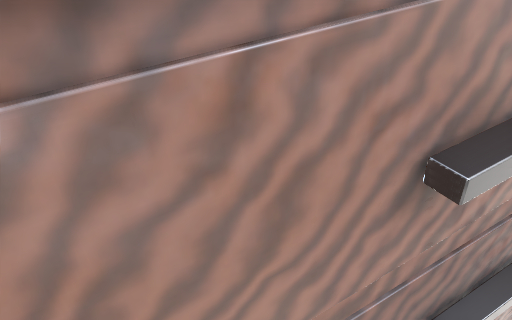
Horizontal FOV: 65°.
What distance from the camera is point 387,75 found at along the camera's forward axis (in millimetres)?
235

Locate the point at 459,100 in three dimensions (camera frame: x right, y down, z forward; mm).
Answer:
(146, -43, 288)

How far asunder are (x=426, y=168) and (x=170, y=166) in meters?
0.194

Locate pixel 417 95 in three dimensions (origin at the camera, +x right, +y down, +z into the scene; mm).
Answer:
(104, -42, 259)

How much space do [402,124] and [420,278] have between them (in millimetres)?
217

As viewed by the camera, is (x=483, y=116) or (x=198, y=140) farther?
(x=483, y=116)

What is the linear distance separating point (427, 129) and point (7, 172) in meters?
0.255

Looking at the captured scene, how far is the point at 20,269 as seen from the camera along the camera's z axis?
171 mm

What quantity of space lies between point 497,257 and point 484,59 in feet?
1.108

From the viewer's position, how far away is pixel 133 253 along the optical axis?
7.84 inches

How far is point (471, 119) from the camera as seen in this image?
31.0 cm

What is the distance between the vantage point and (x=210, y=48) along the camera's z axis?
174mm

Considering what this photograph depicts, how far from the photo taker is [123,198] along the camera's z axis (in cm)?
18.1

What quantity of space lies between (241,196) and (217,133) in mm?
45

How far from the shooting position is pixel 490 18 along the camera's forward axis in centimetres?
26.0

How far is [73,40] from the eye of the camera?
0.144m

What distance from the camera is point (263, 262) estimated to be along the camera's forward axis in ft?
0.848

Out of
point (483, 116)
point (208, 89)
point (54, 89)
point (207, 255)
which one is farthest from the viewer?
point (483, 116)

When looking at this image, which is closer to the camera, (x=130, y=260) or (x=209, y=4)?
(x=209, y=4)

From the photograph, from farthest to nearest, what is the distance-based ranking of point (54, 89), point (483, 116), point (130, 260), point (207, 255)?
point (483, 116)
point (207, 255)
point (130, 260)
point (54, 89)

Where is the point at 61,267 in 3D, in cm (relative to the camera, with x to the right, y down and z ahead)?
(-8.8, 4.9, 18.1)

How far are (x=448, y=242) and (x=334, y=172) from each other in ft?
0.776

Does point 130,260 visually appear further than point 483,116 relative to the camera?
No
